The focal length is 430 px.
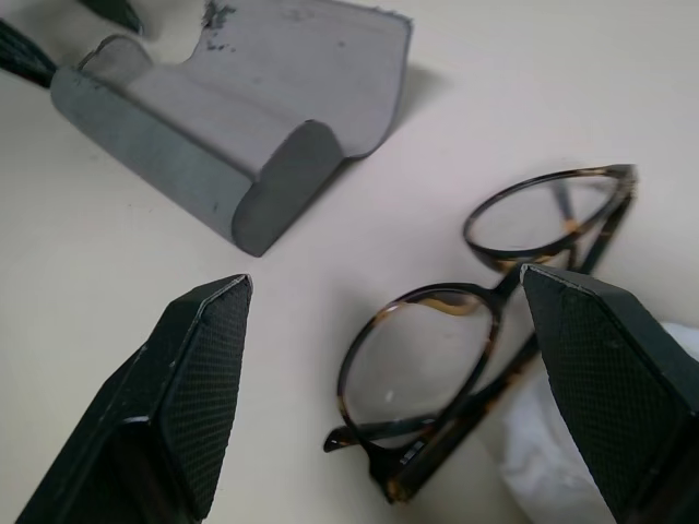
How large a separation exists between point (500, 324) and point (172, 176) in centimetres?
12.9

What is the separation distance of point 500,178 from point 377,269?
0.063 meters

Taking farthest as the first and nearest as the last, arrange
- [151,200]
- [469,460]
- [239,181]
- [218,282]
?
[151,200] → [239,181] → [469,460] → [218,282]

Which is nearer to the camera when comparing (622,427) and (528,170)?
(622,427)

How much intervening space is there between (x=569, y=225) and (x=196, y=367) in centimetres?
13.7

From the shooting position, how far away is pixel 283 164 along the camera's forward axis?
158 millimetres

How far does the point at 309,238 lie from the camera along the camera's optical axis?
6.73 inches

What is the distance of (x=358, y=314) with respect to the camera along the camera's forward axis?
0.484 ft

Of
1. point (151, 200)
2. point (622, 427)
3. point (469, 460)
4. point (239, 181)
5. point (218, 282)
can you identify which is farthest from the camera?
point (151, 200)

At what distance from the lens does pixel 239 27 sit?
0.775 ft

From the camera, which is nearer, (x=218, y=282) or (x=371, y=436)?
(x=218, y=282)

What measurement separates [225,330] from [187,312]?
1.1 cm

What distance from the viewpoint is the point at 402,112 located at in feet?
0.663

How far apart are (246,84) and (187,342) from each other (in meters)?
0.192

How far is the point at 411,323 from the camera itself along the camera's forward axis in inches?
5.63

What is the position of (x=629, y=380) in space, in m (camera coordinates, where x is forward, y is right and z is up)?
(0.064, 0.042, -0.018)

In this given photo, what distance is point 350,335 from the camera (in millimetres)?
143

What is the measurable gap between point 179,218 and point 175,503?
0.145m

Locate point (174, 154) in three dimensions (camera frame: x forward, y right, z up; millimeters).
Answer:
(168, -67, 41)

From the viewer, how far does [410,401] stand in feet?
0.424

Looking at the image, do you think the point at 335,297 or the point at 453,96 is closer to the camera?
the point at 335,297

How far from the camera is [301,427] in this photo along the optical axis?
128mm

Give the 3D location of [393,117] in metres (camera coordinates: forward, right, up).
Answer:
(0.192, 0.021, 0.064)
